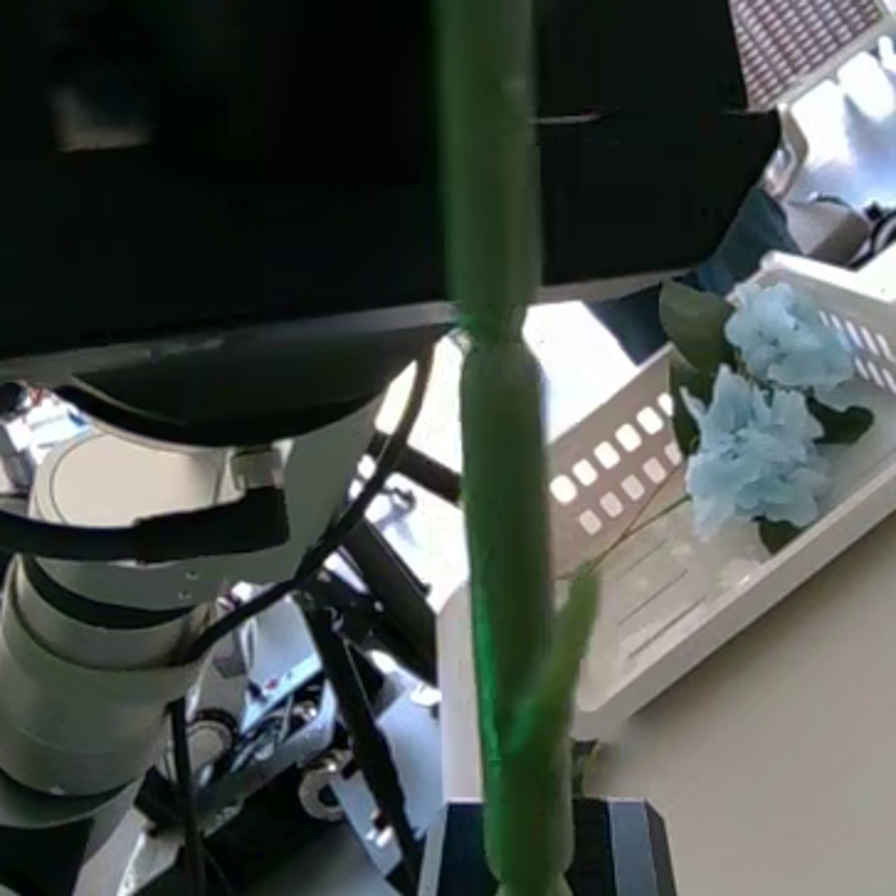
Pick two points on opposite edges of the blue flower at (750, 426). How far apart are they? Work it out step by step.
True size ≈ 10.7 cm
Edges: (744, 378), (762, 515)
Size in the image = sqrt((762 - 744)^2 + (515 - 378)^2) = 138 px
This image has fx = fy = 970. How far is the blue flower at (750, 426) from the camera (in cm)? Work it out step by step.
Distance from the camera = focal length * true size / size in the image = 970 * 10.7 / 138 = 75.2 cm
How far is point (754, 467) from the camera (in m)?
0.68
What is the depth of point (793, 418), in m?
0.71
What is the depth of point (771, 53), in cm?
432.6
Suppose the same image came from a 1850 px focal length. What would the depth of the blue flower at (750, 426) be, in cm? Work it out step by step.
Distance from the camera = focal length * true size / size in the image = 1850 * 10.7 / 138 = 143.4 cm
